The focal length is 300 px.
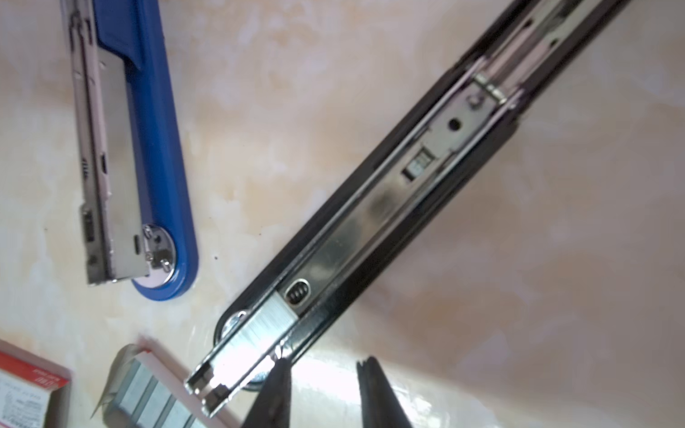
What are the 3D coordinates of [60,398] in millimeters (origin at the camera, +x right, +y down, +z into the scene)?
(-157, 96, 163)

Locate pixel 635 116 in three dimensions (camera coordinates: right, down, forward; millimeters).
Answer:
(99, -31, 108)

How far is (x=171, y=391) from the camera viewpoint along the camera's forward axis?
0.15 metres

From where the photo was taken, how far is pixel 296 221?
13.4 cm

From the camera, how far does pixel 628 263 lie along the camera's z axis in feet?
0.36

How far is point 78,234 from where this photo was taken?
161mm

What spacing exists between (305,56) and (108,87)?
0.09 meters

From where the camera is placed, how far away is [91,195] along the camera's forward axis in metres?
0.12

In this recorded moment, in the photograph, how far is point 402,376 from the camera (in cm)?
12.7

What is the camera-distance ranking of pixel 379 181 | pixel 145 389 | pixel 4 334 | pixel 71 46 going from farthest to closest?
pixel 4 334, pixel 145 389, pixel 71 46, pixel 379 181

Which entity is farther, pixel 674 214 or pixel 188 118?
pixel 188 118

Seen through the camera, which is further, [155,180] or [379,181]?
[155,180]

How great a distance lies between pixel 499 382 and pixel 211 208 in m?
0.14

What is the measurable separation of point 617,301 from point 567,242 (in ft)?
0.08

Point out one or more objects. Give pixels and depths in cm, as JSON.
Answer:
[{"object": "short ribbed staple strip", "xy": [268, 322], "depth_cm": 10.3}]

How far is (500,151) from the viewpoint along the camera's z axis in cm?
11.6

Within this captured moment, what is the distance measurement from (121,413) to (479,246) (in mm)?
189

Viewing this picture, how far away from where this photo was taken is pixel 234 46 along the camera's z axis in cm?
13.8
